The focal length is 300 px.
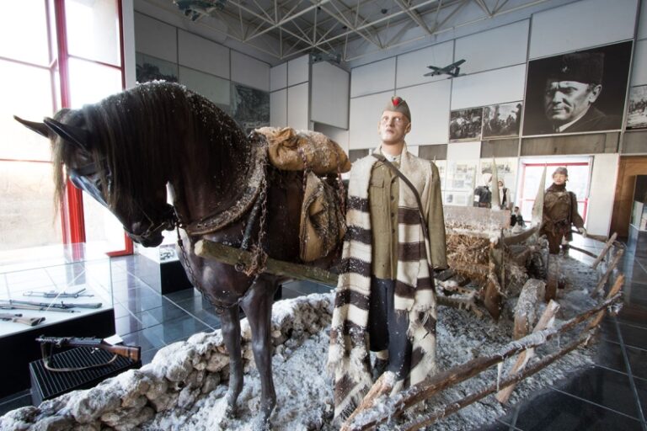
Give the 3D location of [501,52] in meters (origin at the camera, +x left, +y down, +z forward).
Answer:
(-7.03, -6.43, 11.98)

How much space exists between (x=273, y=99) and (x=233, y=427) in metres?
16.1

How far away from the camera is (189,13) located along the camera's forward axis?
9531 millimetres

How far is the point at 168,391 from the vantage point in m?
2.17

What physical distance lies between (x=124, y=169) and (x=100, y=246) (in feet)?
16.4

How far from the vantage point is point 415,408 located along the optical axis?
219 cm

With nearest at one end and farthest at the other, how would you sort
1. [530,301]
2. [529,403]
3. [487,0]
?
[529,403], [530,301], [487,0]

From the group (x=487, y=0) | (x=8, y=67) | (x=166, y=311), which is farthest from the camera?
(x=487, y=0)

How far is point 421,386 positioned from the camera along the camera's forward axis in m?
1.37

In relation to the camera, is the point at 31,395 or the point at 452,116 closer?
the point at 31,395

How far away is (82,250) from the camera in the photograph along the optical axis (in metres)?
4.28

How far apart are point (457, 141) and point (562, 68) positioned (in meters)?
4.13

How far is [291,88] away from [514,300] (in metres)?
13.8

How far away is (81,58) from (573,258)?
11429 mm

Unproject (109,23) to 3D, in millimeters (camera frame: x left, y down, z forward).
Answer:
(4477, -4019, 6344)

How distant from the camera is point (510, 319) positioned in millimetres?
3764

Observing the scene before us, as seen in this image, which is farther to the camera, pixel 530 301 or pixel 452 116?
pixel 452 116

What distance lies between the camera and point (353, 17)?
44.8 ft

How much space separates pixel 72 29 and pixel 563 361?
952cm

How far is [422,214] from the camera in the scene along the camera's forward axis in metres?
1.83

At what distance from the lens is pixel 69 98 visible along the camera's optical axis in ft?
20.1

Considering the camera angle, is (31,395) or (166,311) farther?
(166,311)

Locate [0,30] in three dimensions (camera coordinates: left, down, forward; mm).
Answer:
(6085, -3483, 5723)
